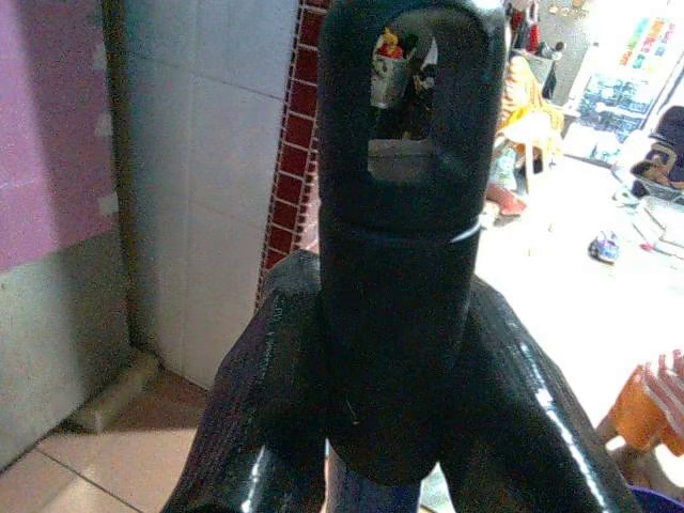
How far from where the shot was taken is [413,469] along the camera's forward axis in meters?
0.08

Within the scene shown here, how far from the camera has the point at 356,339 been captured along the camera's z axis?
0.06 metres

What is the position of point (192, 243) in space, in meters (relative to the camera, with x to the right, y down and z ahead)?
(-0.313, -0.014, 0.915)

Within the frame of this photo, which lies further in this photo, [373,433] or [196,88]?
[196,88]

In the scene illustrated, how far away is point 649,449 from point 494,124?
1382 mm

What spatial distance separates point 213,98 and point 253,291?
0.38 meters

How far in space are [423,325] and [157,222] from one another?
3.158ft

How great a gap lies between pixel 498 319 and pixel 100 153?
2.645 feet

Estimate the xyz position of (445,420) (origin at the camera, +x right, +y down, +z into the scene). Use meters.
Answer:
(0.017, 0.028, 0.070)

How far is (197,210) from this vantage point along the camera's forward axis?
0.88 meters

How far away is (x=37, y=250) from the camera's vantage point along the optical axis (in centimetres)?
67.4

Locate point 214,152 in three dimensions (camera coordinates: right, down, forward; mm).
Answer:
(-236, -180, 805)

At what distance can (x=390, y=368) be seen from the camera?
0.06m

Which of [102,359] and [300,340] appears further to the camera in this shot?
[102,359]

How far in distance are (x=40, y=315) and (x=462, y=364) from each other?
85.4 cm

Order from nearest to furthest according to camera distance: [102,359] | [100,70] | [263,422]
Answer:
[263,422], [100,70], [102,359]

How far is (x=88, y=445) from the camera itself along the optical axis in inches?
35.96

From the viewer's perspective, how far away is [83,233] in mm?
747

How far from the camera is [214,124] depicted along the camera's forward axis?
0.78m

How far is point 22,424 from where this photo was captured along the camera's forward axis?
2.546ft

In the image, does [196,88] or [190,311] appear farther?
[190,311]

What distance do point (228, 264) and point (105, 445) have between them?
470mm

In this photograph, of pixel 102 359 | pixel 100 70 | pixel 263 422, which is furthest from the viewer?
pixel 102 359
